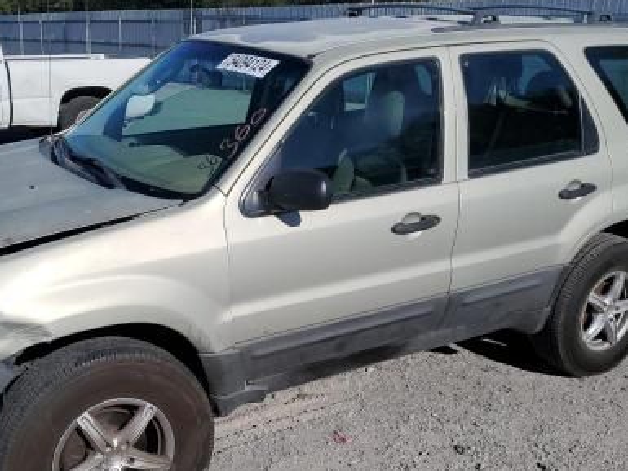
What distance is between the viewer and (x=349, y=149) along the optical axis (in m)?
3.46

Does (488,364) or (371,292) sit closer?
(371,292)

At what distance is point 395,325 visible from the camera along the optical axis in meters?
3.64

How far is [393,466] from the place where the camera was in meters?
3.60

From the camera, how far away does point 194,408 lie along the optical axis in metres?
3.11

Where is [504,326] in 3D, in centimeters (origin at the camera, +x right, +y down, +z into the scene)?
(93, 45, 414)

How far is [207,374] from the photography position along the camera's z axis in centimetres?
321

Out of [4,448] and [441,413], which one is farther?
[441,413]

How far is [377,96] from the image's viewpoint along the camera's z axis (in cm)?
358

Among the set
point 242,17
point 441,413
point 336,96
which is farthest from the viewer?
point 242,17

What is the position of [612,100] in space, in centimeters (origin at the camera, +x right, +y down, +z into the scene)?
(147, -66, 425)

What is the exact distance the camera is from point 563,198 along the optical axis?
4013 millimetres

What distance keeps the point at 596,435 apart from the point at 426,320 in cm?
99

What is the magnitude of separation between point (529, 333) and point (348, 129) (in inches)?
62.0

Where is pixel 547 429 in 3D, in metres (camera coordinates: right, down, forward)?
(1.09, 0.91, 3.96)

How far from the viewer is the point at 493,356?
187 inches

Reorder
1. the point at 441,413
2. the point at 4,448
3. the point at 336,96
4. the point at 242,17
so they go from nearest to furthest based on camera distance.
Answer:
1. the point at 4,448
2. the point at 336,96
3. the point at 441,413
4. the point at 242,17

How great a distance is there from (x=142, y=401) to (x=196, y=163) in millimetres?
977

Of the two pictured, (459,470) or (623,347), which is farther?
(623,347)

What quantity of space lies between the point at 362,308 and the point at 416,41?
1184 millimetres

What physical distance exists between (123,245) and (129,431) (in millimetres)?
688

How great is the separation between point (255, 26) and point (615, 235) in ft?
7.13

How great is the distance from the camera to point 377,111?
11.7 ft
